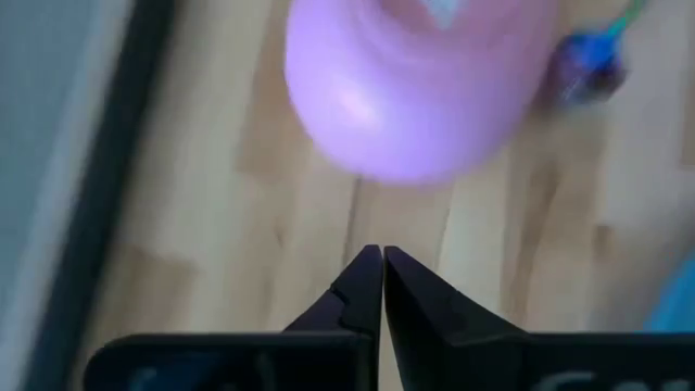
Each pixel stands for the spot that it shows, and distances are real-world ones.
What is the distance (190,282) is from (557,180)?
9.59 inches

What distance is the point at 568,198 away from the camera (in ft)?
0.748

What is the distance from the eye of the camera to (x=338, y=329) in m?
0.059

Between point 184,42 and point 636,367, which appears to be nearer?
point 636,367

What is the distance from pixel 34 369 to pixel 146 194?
0.373 ft

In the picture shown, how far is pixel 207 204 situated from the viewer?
0.223m

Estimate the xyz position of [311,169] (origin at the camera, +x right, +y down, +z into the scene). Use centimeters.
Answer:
(-2.6, -1.9, 22.8)

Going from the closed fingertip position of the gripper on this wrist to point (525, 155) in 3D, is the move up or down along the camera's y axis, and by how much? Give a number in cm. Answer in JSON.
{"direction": "up", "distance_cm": 4.8}

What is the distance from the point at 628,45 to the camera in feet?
0.807

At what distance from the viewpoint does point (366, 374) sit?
0.041m

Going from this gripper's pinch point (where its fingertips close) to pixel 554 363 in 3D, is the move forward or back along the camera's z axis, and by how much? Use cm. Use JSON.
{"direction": "back", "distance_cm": 7.4}

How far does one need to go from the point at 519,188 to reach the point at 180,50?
247 millimetres

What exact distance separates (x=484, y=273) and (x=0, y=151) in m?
0.318

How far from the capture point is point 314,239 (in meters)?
0.221

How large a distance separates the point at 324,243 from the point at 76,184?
0.160 m

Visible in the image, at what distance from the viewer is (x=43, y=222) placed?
0.705ft

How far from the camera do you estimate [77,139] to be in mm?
224

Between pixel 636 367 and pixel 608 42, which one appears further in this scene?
pixel 608 42

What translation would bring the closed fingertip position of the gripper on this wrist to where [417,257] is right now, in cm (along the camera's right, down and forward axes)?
(3.2, 1.8, 11.1)

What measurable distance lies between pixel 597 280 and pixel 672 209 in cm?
7.2

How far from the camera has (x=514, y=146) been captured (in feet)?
0.765

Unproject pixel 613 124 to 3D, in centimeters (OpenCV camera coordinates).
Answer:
(17.9, -5.1, 23.7)

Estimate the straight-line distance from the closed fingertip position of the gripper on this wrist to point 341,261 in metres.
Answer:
0.113

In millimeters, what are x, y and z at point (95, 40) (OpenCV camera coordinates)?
(-174, -108, 237)
